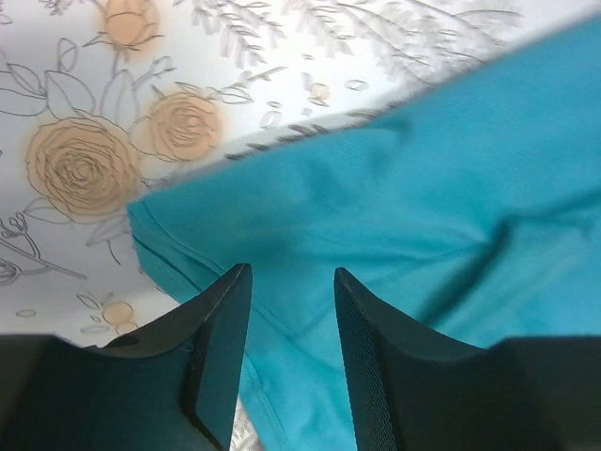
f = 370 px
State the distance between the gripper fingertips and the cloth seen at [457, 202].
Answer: About 92 millimetres from the cloth seen at [457, 202].
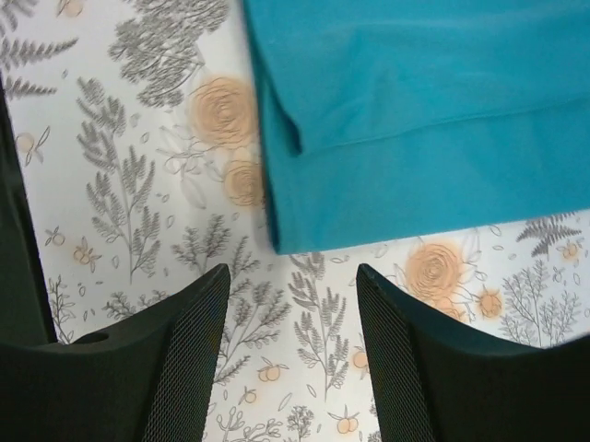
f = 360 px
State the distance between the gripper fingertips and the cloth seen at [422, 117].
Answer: About 147 millimetres from the cloth seen at [422, 117].
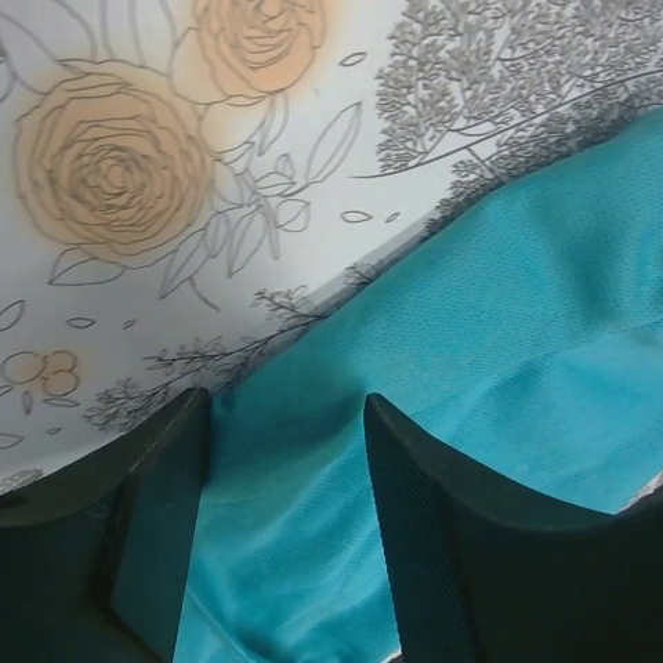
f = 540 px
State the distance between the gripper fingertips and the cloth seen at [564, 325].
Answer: About 81 millimetres from the cloth seen at [564, 325].
